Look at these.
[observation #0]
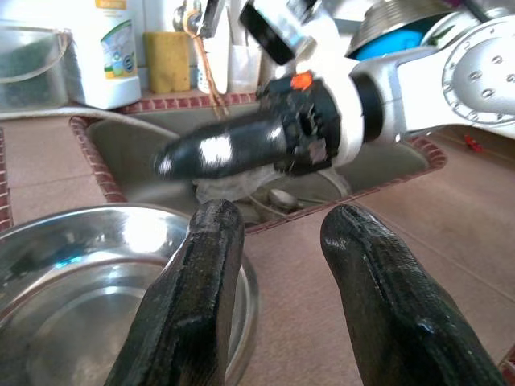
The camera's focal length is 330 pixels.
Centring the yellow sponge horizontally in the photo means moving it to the right.
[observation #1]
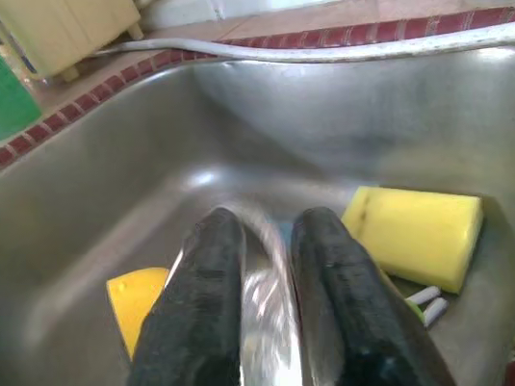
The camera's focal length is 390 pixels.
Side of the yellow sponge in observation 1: right.
